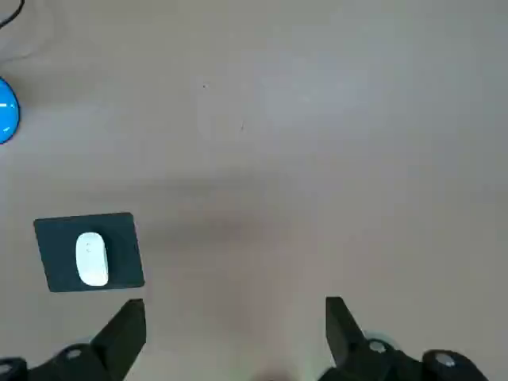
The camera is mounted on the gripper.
Q: how wide would u say the white mouse is
Reply in plain English.
A: Around 0.063 m, I'd say.
Q: How long do you think the white mouse is? Reply in plain English.
A: Looks like 0.111 m.
